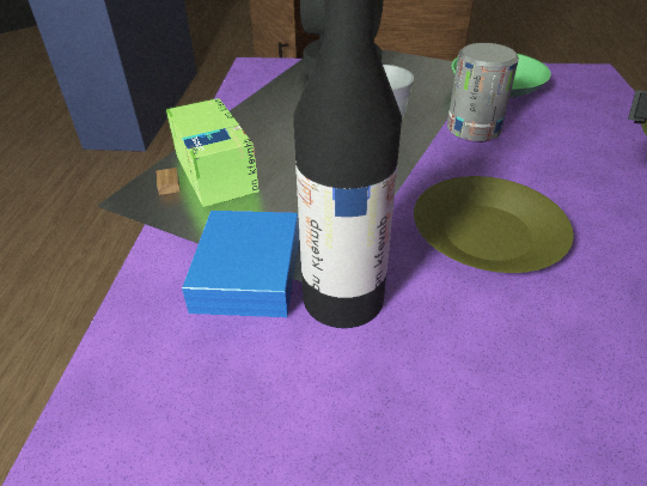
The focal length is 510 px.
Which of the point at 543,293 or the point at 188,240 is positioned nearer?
the point at 543,293

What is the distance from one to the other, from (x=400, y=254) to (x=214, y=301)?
0.634 feet

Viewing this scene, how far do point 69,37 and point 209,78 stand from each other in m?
0.89

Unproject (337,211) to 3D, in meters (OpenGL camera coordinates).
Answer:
(0.010, 0.023, -0.364)

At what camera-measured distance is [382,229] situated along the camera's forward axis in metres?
0.39

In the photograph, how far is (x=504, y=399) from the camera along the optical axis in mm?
395

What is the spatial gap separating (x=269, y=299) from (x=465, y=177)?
28.5 centimetres

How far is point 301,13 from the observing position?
78.9 centimetres

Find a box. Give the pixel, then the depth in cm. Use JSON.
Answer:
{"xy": [213, 151], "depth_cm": 55.0}

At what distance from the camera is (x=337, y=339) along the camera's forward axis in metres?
0.44

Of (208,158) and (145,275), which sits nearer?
(145,275)

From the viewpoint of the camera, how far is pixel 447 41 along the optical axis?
197.5 cm

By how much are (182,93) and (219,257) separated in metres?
2.19

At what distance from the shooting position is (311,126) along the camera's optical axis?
333 millimetres

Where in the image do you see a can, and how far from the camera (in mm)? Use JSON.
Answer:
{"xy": [481, 91], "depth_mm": 638}

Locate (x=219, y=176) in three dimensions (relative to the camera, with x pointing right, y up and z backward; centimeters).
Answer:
(-11.7, 7.5, -56.9)

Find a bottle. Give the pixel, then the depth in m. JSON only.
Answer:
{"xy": [346, 155], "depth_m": 0.333}

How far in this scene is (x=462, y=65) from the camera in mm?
638

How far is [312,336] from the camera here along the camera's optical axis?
44.3 cm
